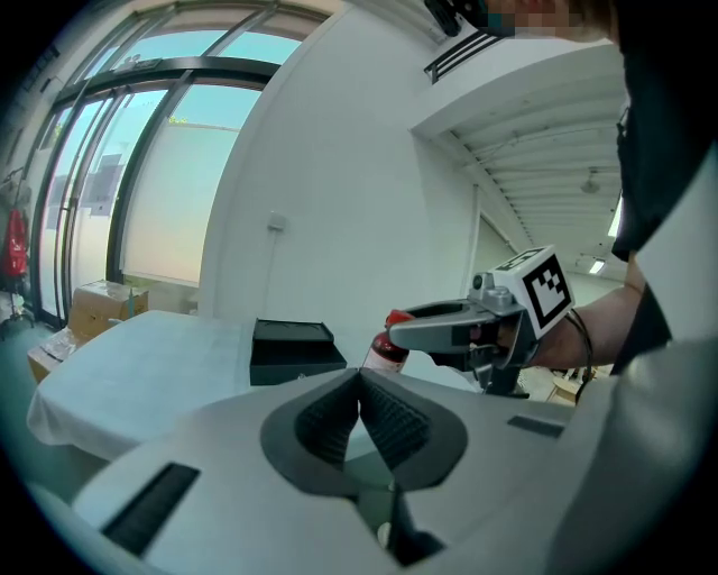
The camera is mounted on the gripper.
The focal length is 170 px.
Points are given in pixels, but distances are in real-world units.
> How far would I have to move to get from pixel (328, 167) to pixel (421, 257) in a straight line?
39.4 in
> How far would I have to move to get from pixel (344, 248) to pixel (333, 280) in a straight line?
8.6 in
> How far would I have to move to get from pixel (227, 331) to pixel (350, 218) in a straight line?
36.6 in
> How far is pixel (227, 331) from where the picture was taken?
20.7 in
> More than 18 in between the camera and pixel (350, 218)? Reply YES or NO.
YES
